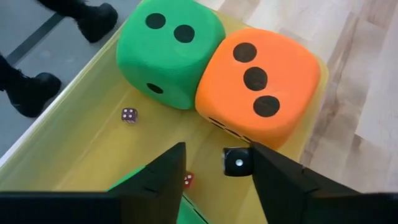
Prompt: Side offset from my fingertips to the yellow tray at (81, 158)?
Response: left: 0.136 meters

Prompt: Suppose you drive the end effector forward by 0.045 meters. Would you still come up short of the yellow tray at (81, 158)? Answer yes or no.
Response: yes

